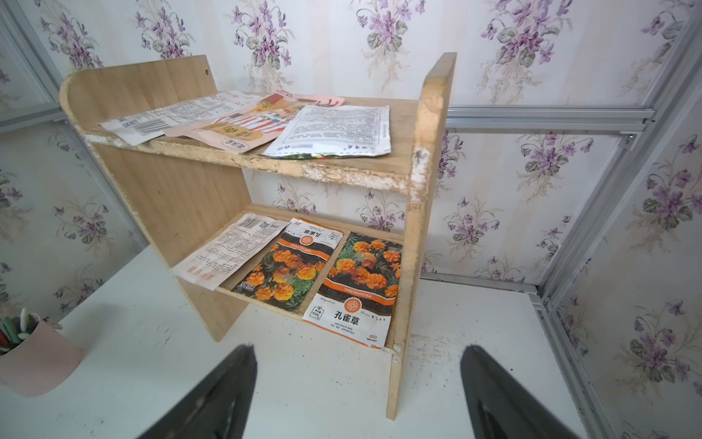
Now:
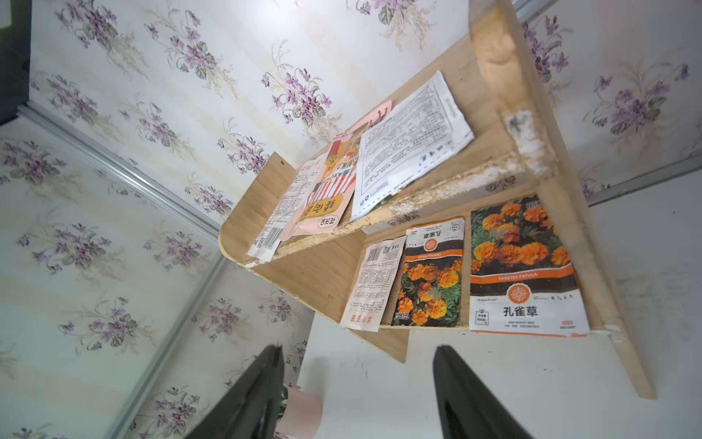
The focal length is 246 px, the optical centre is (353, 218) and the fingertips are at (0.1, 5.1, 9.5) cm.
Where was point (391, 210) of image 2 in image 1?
[302, 169]
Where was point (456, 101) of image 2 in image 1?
[389, 129]
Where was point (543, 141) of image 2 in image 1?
[426, 179]
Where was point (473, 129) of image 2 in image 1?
[392, 150]
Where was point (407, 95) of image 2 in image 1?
[358, 105]
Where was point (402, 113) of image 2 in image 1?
[348, 112]
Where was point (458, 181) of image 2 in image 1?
[365, 175]
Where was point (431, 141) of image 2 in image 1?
[360, 141]
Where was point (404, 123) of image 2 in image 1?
[347, 118]
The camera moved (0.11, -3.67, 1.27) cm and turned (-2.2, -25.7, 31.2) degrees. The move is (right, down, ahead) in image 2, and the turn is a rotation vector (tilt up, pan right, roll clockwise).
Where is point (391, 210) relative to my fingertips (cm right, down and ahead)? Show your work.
Match in image 1: (302, 169)
Lens distortion: small
Without the rotation = (302, 169) rotated by (2.2, 25.7, -31.2) degrees = (388, 164)
Parallax in y = 164 - 210 = -46 px
Pixels from centre = 164 - 218 = -54 px
Depth = (focal length · move down - pixels from centre · move ahead) / parallax = (246 · (-3.67) - (-54) · 1.27) / (-46) = (-902.82 - (-68.58)) / (-46) = -834.24 / (-46) = 18.1 cm
Right of the camera = (x - centre x) · depth / focal length = (391 - 353) · 18.1 / 246 = 2.8 cm
Down from the camera = (y - centre y) · depth / focal length = (210 - 218) · 18.1 / 246 = -0.6 cm
Offset = (right, down, depth) - fingertips = (2.8, -0.6, 18.1) - (0.1, 5.1, 9.5) = (2.7, -5.7, 8.6) cm
Would the fingertips close on that exact spot? no
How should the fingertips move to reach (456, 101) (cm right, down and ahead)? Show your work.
Match in image 1: (389, 129)
Lens distortion: small, but non-square pixels can throw off triangulation
Estimated depth ≈ 20.0 cm
Right of the camera ≈ 8.3 cm
Down from the camera ≈ -8.8 cm
Offset = (right, down, depth) - fingertips = (8.3, -8.8, 20.0) - (0.1, 5.1, 9.5) = (8.2, -13.9, 10.5) cm
Would the fingertips close on that exact spot? no
